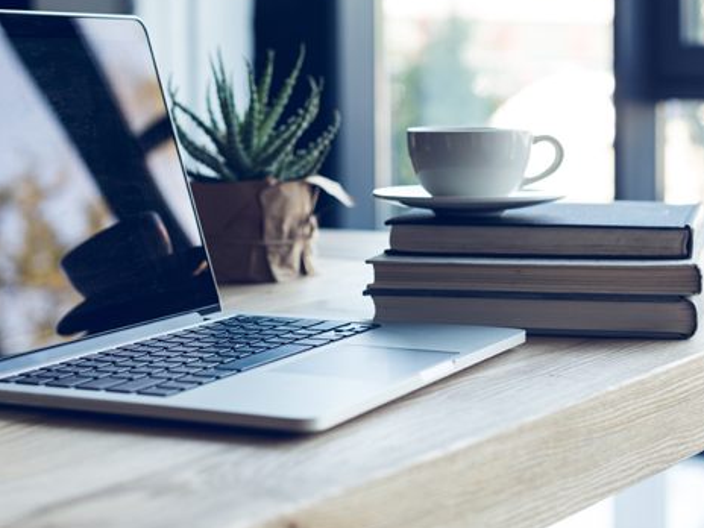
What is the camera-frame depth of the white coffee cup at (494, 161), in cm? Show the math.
Edges: (410, 159), (563, 159)
Real size parallel to the image plane ≈ 12.2 cm
Apparent size = 563 − 410 = 153 px
Focal length ≈ 1060 px
Distance = focal length × real size ÷ apparent size = 1060 × 12.2 ÷ 153 = 84.5 cm
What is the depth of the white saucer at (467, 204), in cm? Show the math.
Edges: (372, 192), (558, 199)
Real size parallel to the image plane ≈ 14.7 cm
Apparent size = √((558 − 372)² + (199 − 192)²) = 186 px
Distance = focal length × real size ÷ apparent size = 1060 × 14.7 ÷ 186 = 83.8 cm
